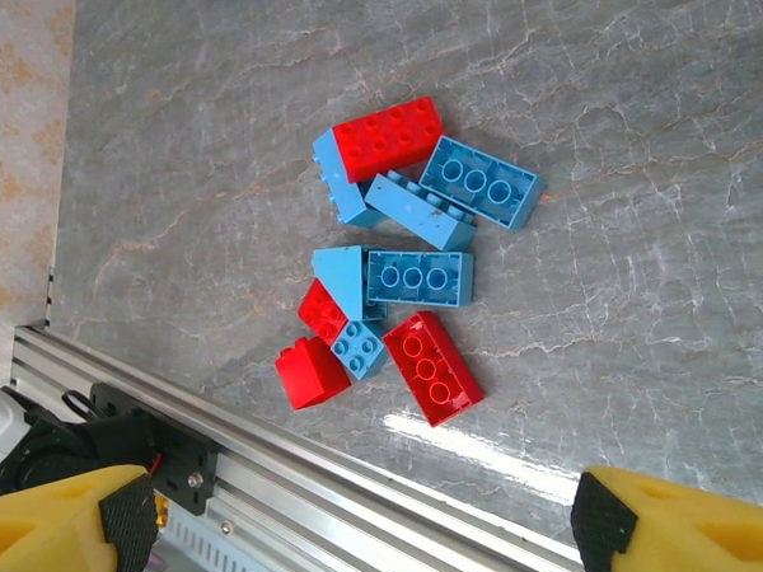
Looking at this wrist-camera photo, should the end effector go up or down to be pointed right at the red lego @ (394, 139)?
Up
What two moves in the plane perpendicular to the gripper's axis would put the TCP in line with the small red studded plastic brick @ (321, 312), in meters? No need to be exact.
0.03 m left, then 0.09 m down
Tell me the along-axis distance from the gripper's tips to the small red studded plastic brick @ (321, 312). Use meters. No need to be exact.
0.24 m
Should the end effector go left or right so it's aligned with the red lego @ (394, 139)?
Right
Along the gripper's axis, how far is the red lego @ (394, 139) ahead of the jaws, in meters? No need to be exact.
0.24 m
